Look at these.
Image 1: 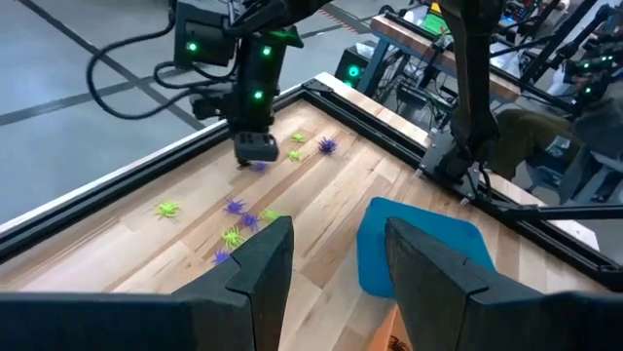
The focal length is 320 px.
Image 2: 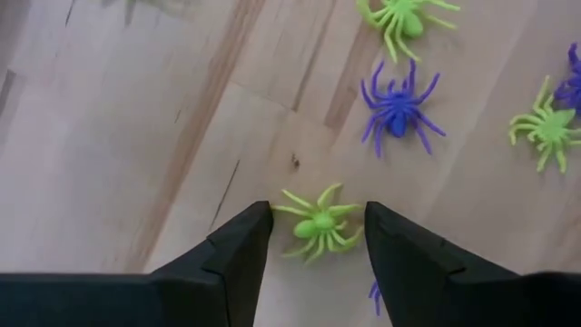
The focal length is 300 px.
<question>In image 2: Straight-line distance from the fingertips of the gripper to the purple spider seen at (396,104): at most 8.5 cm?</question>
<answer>yes</answer>
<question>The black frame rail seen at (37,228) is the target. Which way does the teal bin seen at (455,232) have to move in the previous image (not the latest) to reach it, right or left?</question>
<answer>left</answer>
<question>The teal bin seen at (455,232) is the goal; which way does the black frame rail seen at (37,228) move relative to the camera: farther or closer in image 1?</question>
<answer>farther</answer>
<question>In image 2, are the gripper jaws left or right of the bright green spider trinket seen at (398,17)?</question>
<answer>left</answer>
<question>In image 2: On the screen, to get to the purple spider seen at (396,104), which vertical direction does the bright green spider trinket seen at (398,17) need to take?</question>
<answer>down</answer>
